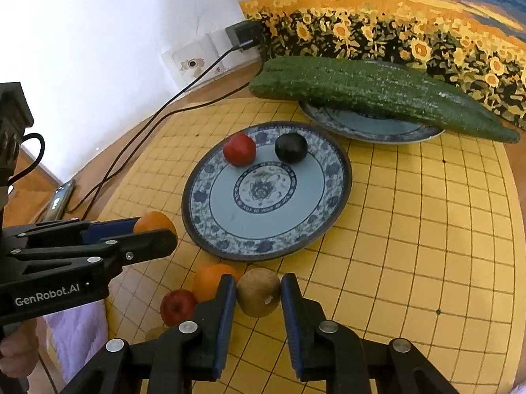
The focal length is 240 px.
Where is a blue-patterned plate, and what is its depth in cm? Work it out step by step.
Location: (266, 209)
Opposite edges: (183, 220), (349, 162)
Apparent span = sqrt((349 - 183)^2 + (220 - 162)^2) = 176 px
Actual span ≈ 14.6 cm
Depth = focal length * actual span / apparent span = 240 * 14.6 / 176 = 19.9 cm
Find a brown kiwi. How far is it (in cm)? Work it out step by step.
Location: (260, 285)
Opposite edges: (258, 267), (258, 317)
Apparent span = 317 - 267 = 50 px
Actual span ≈ 2.7 cm
Depth = focal length * actual span / apparent span = 240 * 2.7 / 50 = 13.0 cm
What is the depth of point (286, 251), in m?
0.159
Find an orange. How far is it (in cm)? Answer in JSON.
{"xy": [207, 278], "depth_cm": 14.9}
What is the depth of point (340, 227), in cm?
17.3
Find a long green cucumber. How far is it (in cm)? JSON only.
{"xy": [385, 89], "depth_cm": 16.6}
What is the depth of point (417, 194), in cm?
16.5
